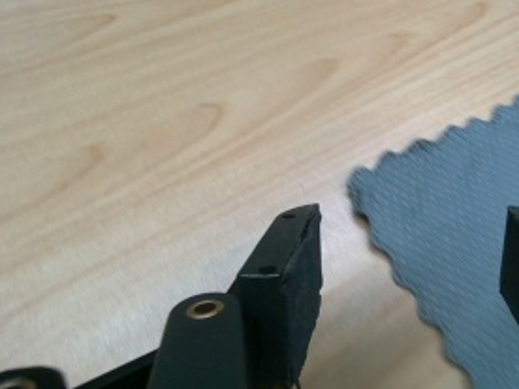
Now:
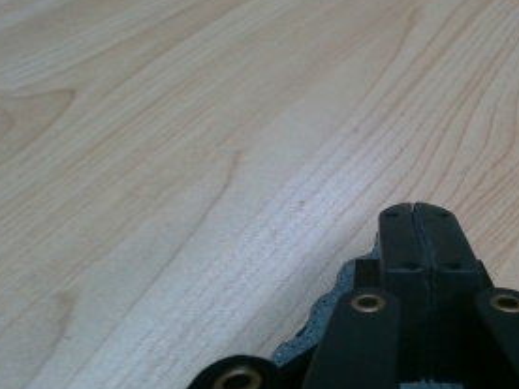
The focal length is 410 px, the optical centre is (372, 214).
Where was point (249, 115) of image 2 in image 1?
out of view
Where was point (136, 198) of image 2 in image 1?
out of view
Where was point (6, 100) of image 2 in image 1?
out of view
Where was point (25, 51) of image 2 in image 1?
out of view
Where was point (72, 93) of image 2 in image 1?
out of view
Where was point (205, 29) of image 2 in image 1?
out of view
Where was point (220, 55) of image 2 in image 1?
out of view
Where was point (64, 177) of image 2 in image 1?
out of view
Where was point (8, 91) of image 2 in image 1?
out of view
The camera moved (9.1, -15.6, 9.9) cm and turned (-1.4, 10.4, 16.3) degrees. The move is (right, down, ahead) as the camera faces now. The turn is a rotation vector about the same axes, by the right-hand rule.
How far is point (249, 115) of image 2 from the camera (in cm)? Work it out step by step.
In image 1: out of view, so can't triangulate
Estimated depth ~ 15.1 cm
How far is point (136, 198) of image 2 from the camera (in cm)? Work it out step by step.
In image 1: out of view, so can't triangulate
Estimated depth ~ 12.9 cm
